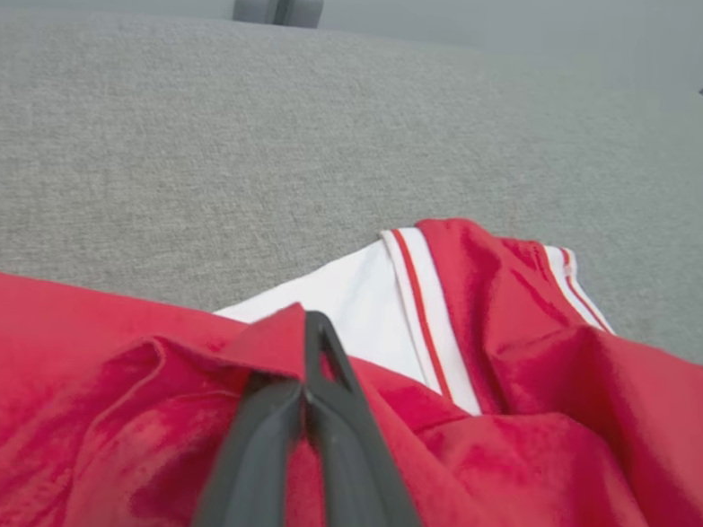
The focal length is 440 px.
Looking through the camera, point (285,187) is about 19.6 centimetres away.
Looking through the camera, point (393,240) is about 19.0 centimetres away.
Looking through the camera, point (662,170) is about 35.3 centimetres away.
